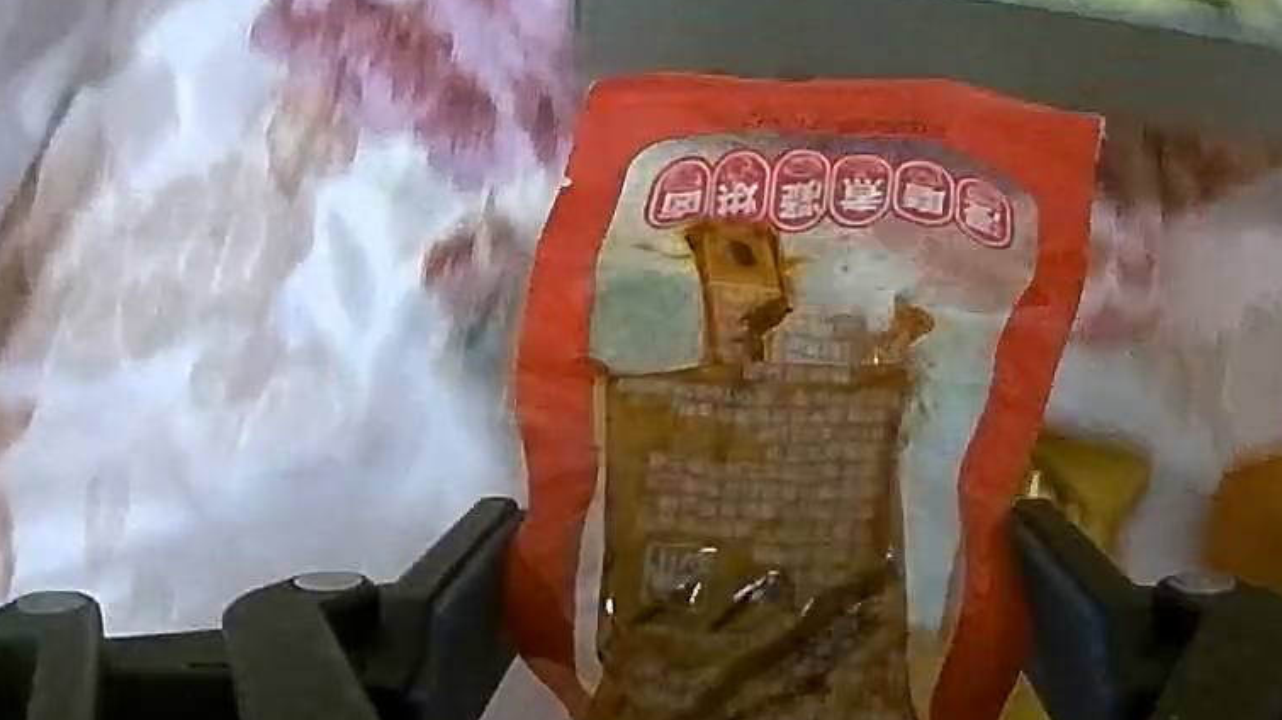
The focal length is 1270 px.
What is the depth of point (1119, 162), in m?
0.347
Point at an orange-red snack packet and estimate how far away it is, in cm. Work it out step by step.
Location: (795, 323)
Edge pixels: (524, 444), (1013, 500)
Apparent size = √((1013 − 524)² + (500 − 444)²) = 492 px
Physical size ≈ 5.5 cm
Distance from the camera = focal length × physical size / apparent size = 1270 × 5.5 / 492 = 14.2 cm
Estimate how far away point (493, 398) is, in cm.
26.8
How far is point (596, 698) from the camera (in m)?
0.124
